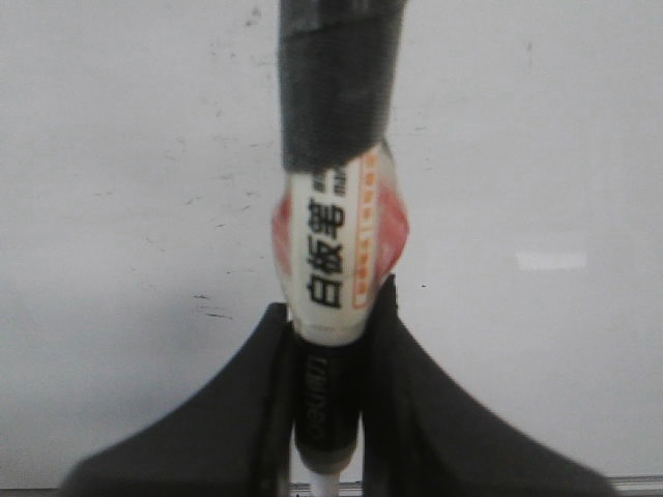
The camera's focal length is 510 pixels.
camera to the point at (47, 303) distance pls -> 25.7 centimeters
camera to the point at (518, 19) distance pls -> 18.5 centimeters
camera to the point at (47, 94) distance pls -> 20.6 centimeters
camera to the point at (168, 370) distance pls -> 27.5 centimeters
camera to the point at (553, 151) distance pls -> 20.8 centimeters
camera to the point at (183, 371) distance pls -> 27.5 centimeters
